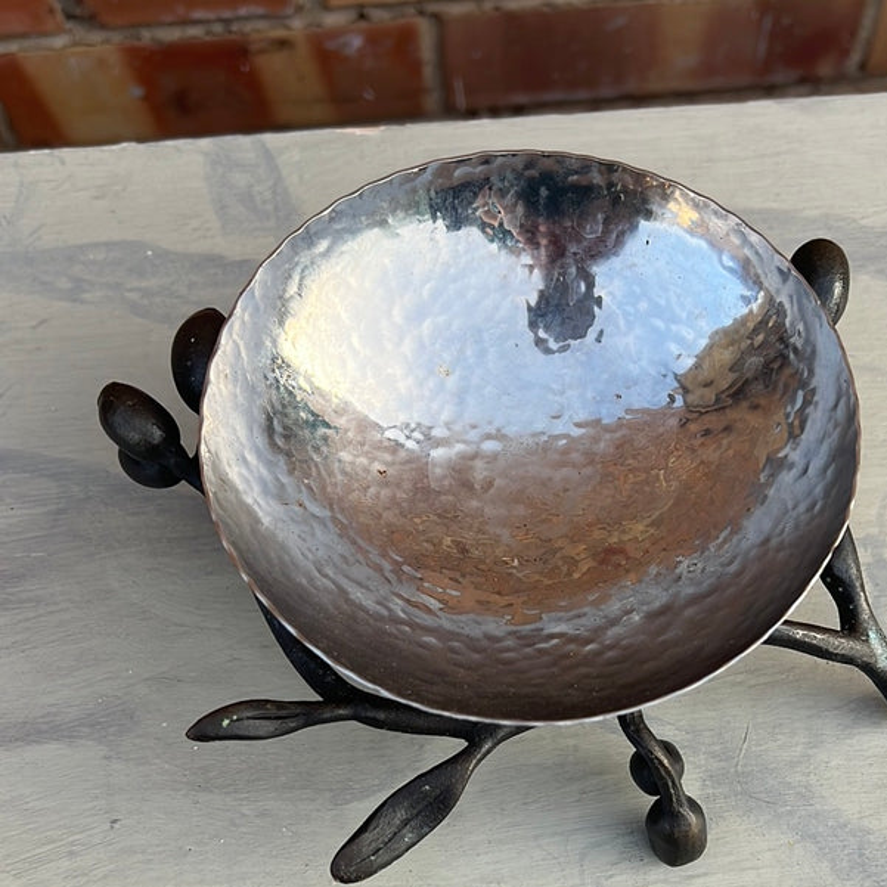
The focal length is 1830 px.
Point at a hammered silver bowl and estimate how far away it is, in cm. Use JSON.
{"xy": [527, 436], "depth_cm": 49.8}
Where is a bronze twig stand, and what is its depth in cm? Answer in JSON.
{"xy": [447, 778], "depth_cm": 45.6}
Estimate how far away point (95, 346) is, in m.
0.558
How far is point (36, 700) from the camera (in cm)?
49.6
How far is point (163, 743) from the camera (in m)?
0.490
